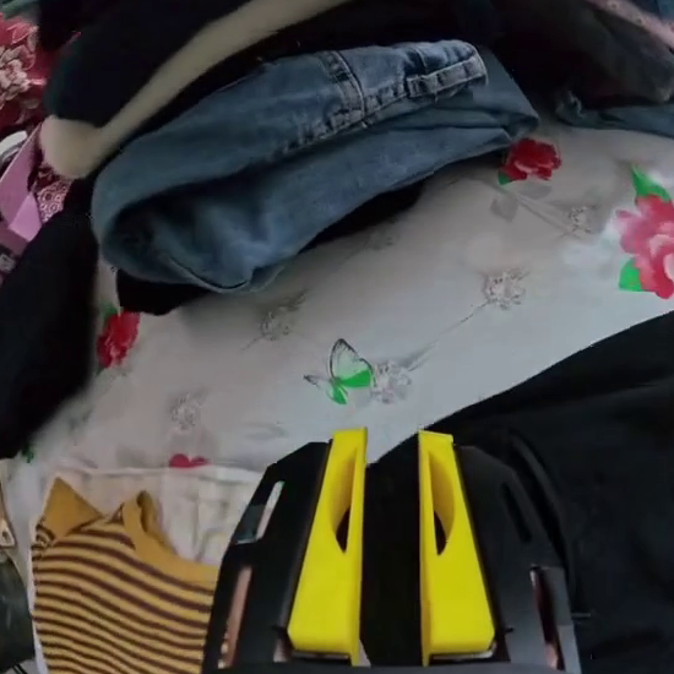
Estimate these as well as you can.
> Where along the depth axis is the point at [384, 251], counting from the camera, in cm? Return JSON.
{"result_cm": 32.7}
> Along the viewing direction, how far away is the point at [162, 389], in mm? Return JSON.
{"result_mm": 352}
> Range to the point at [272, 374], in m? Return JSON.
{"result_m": 0.313}
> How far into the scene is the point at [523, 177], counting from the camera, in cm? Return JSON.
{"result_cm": 32.0}
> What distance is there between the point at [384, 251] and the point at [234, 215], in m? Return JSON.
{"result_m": 0.145}
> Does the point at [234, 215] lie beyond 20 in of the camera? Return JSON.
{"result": false}
